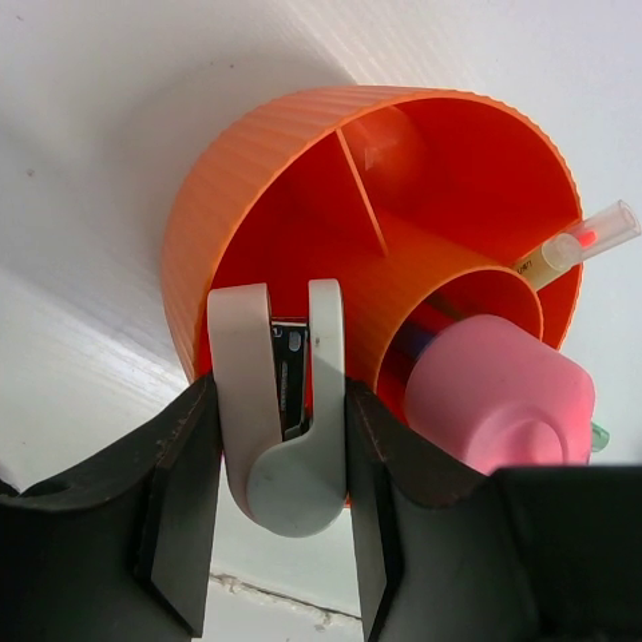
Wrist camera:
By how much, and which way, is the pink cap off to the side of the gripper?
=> 54 millimetres to the right.
